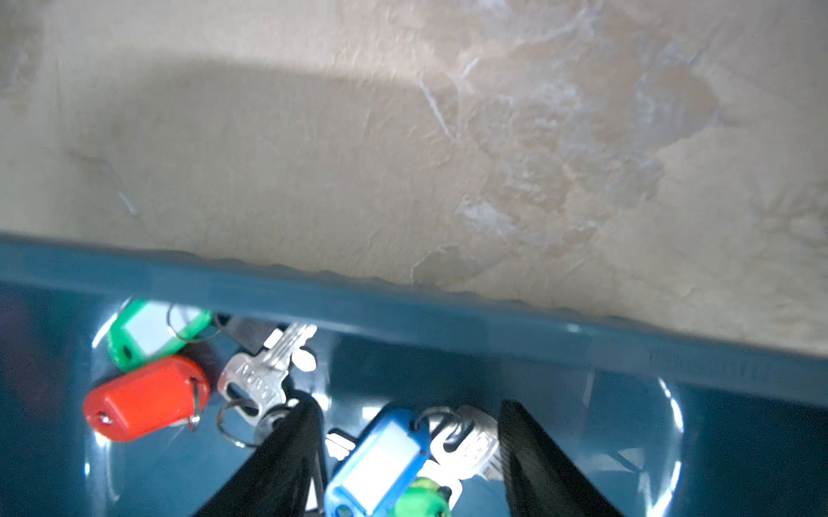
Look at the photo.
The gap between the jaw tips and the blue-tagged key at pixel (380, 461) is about 20 mm.
